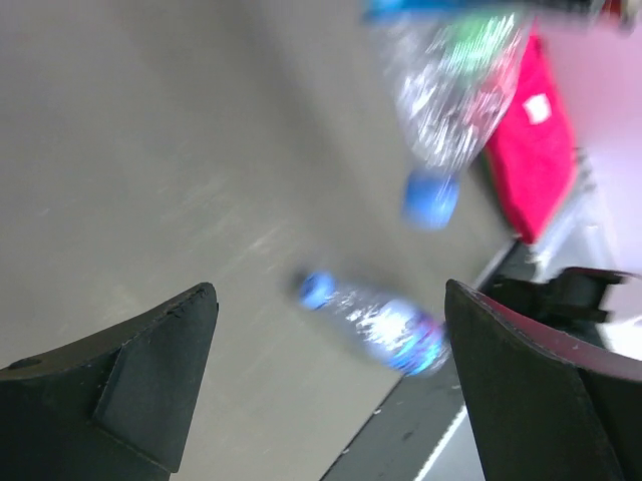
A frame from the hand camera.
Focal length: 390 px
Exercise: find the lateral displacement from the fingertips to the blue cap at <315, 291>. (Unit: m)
0.012 m left, approximately.

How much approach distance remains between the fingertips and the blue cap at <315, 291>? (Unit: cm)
11.7 cm along the approach axis.

